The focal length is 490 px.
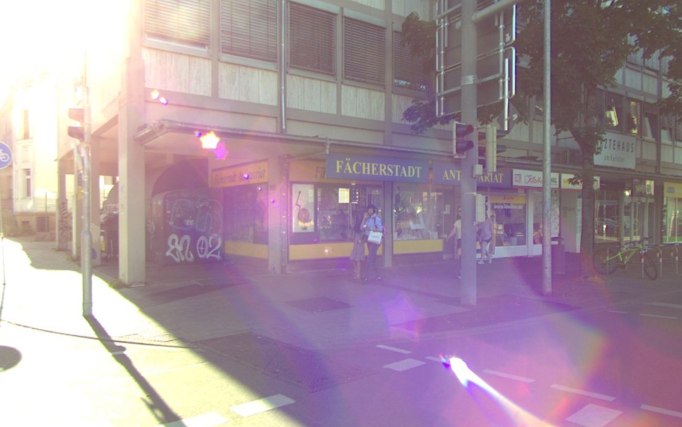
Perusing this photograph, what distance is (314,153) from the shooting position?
1117 cm

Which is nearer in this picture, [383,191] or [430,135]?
[383,191]

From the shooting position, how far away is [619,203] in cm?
2531

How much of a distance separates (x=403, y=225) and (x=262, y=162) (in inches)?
215

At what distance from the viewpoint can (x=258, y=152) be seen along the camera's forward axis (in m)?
12.2

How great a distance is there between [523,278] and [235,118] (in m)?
7.83

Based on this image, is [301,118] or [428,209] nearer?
[301,118]

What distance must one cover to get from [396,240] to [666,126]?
21784mm

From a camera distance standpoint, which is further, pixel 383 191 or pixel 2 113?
pixel 2 113

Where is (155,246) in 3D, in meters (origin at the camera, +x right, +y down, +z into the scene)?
(-5.51, 0.95, 14.20)

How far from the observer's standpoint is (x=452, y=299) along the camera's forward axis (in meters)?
9.36

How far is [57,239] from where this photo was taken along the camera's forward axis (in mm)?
18991

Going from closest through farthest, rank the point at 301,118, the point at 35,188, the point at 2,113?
1. the point at 301,118
2. the point at 35,188
3. the point at 2,113

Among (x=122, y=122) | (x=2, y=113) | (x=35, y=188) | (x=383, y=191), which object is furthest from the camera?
(x=2, y=113)

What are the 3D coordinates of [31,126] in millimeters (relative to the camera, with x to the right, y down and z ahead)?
(-19631, -5328, 29766)

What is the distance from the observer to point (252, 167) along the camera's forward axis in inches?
526

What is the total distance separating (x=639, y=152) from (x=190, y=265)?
21110 mm

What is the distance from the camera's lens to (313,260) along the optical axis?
42.2 ft

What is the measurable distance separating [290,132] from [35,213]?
2639cm

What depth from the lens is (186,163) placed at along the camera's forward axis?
1522 centimetres

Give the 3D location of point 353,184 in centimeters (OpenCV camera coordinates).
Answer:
(36, -81, 1455)

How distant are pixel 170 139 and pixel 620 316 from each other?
8.62 metres

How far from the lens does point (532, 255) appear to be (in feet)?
56.6
